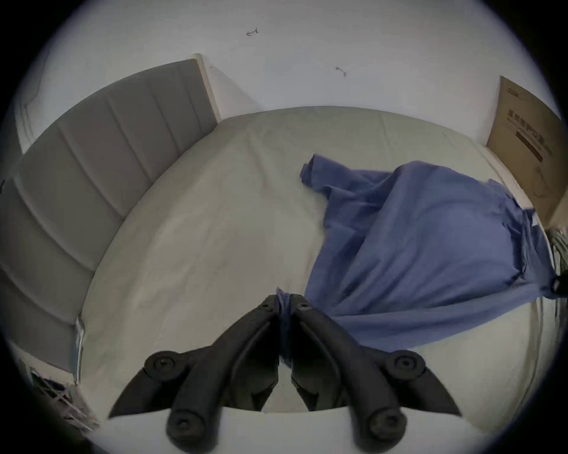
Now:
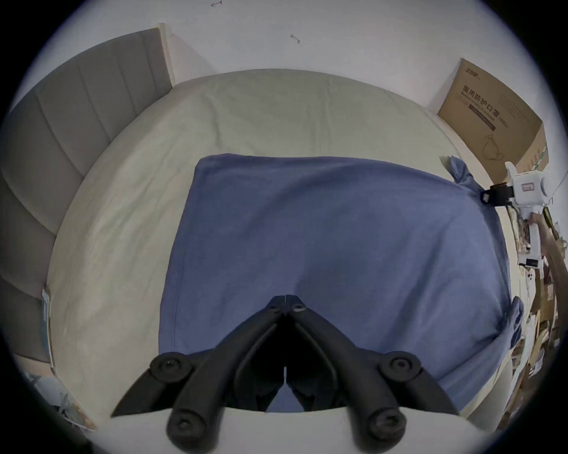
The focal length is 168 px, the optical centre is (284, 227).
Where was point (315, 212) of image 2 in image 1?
hidden
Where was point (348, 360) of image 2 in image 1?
on the gripper
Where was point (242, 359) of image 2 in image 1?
on the gripper
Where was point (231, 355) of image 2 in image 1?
on the gripper
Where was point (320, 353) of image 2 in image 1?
on the gripper
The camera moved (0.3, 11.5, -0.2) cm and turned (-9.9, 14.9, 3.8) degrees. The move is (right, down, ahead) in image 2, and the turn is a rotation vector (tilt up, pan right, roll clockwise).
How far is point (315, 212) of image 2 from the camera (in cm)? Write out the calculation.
Match in image 1: hidden, so can't triangulate
Depth by eye ≈ 17.4 cm
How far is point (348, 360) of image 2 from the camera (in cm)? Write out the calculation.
Match in image 1: it moves with the camera, so can't triangulate
Depth by eye ≈ 4.7 cm
